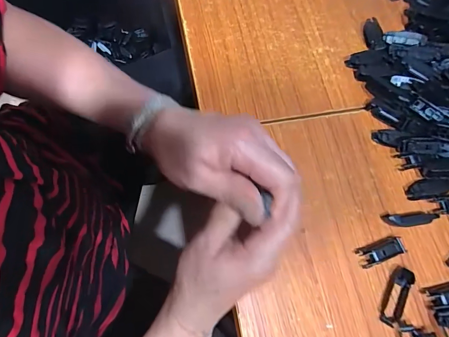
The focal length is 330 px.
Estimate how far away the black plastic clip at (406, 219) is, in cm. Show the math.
Edge pixels: (383, 221), (440, 217)
Actual span ≈ 6.1 cm
Apparent span = √((440 − 383)² + (221 − 217)²) = 57 px
Depth = focal length × actual span / apparent span = 330 × 6.1 / 57 = 35.3 cm
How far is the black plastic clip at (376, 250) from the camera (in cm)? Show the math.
Edge pixels: (360, 259), (402, 242)
Actual span ≈ 4.7 cm
Apparent span = √((402 − 360)² + (259 − 242)²) = 45 px
Depth = focal length × actual span / apparent span = 330 × 4.7 / 45 = 34.5 cm
